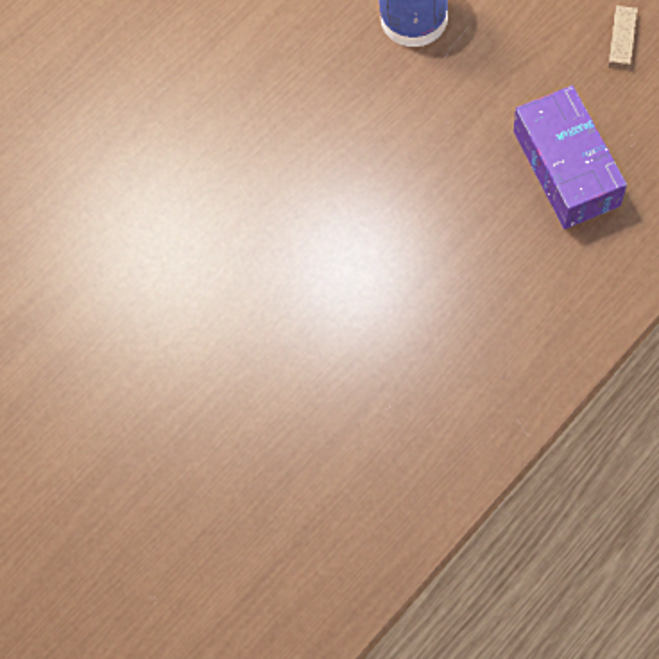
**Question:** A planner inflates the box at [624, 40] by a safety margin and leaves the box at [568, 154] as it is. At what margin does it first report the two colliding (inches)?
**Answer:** 2.1

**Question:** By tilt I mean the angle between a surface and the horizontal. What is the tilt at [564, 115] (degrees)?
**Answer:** 0

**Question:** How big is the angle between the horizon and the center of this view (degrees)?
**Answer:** 70

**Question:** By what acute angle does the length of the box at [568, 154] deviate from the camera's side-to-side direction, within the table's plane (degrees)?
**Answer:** 68

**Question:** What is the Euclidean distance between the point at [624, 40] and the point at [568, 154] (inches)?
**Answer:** 5.5

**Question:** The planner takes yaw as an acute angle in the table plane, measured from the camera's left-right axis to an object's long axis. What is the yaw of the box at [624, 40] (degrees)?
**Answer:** 79

